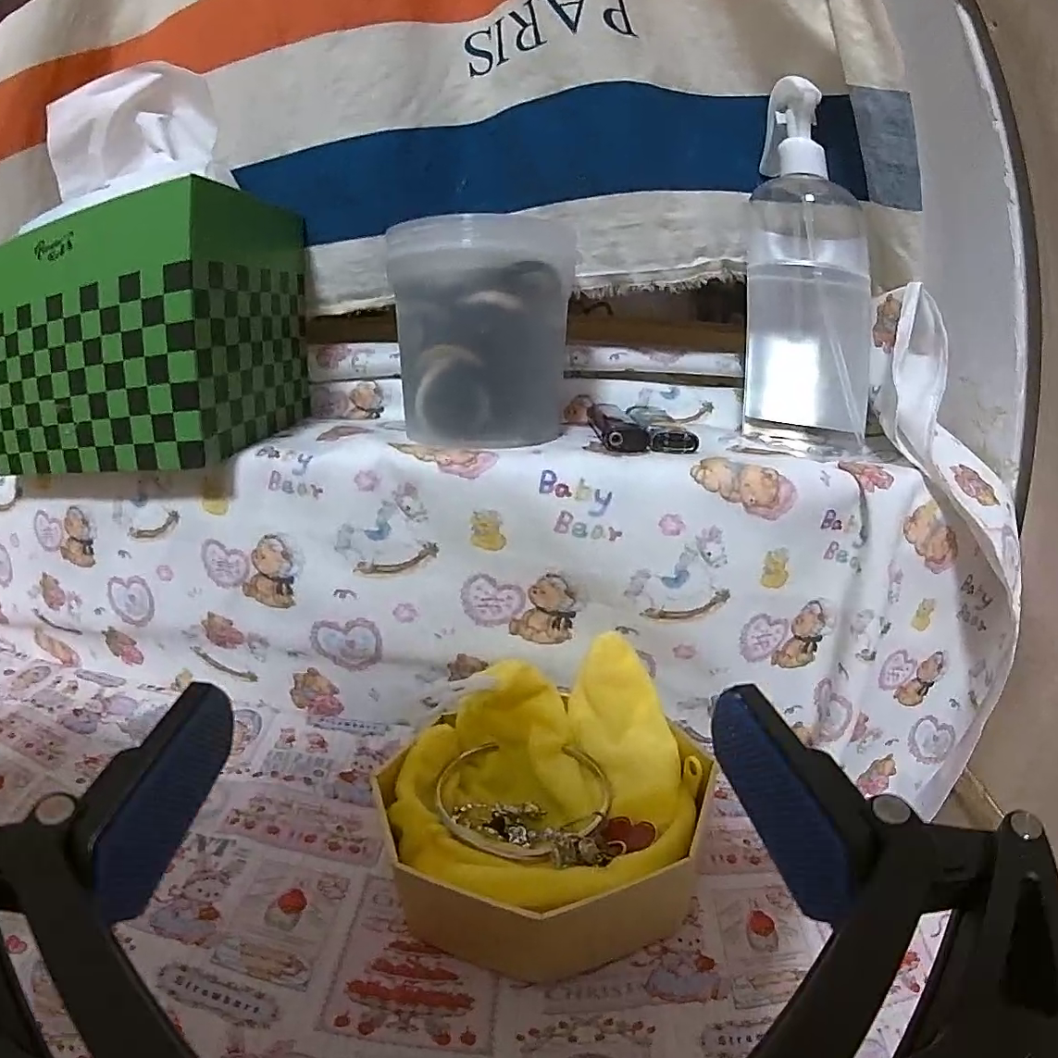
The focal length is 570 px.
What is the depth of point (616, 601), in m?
0.24
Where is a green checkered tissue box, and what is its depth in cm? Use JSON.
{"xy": [136, 330], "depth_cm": 20.9}
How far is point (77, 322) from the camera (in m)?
0.21
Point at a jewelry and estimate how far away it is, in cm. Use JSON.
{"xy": [496, 827], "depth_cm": 19.2}
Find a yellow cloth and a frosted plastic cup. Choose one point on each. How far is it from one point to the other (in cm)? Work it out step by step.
Yellow cloth: at (615, 718), depth ~ 21.5 cm
Frosted plastic cup: at (480, 289), depth ~ 23.0 cm
Difference across the image ~ 18.8 cm
Depth difference = 23.0 - 21.5 = 1.5 cm
Straight-line distance = sqrt(difference across the image**2 + depth difference**2) = sqrt(18.8**2 + 1.5**2) = 18.9 cm
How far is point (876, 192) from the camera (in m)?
0.20
